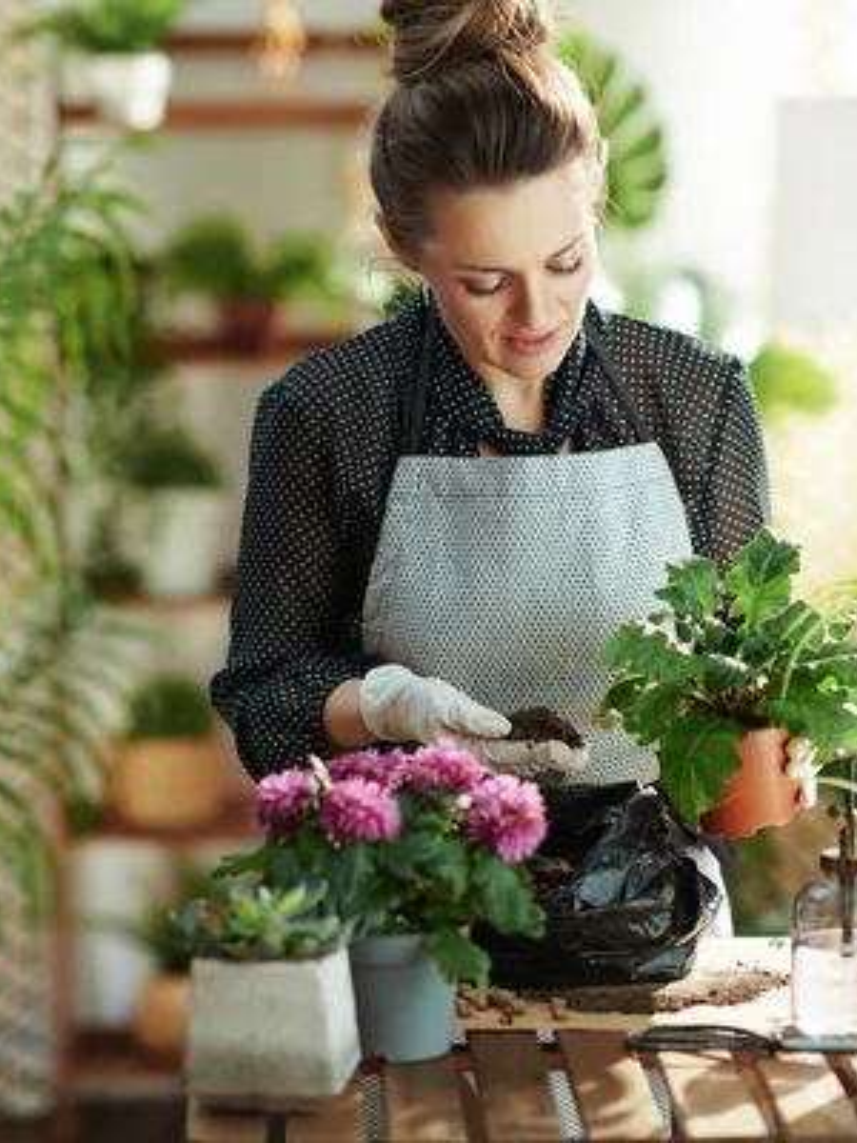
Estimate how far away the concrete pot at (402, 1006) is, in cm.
193.4
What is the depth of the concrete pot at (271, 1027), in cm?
183.0
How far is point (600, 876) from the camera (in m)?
2.100
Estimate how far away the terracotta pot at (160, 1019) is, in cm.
508.4
